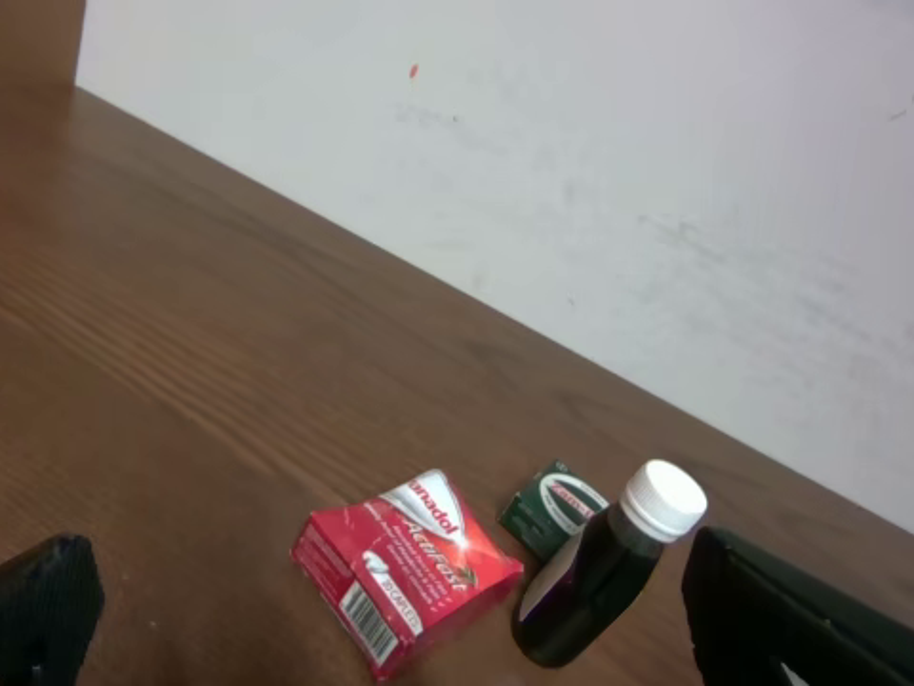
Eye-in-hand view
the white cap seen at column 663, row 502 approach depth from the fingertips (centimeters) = 13
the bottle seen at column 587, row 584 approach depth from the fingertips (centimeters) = 13
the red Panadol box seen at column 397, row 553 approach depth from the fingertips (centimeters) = 13
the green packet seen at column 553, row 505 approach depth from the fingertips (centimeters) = 21
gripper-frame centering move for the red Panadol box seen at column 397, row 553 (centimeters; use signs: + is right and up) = [1, -13]
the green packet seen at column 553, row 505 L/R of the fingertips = right
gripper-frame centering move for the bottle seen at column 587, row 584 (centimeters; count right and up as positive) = [9, -14]
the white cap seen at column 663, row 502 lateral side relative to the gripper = right
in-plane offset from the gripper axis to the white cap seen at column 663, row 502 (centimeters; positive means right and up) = [12, -10]
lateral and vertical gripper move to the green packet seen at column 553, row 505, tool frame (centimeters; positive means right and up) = [10, -17]
